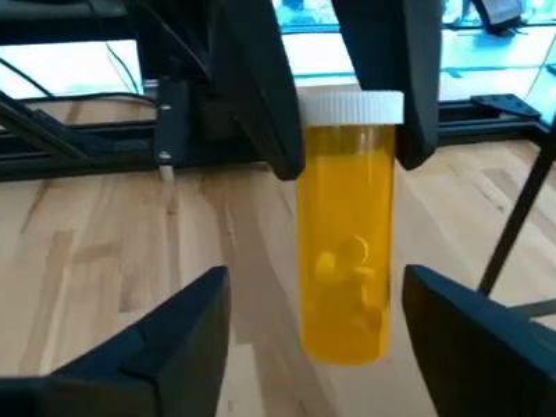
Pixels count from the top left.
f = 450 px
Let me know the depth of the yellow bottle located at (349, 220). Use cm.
Around 10 cm
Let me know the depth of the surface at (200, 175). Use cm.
Around 45 cm
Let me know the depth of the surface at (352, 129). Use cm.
Around 9 cm
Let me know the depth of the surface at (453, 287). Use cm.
Around 9 cm
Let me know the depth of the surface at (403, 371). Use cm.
Around 28 cm
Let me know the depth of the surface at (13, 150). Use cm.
Around 45 cm
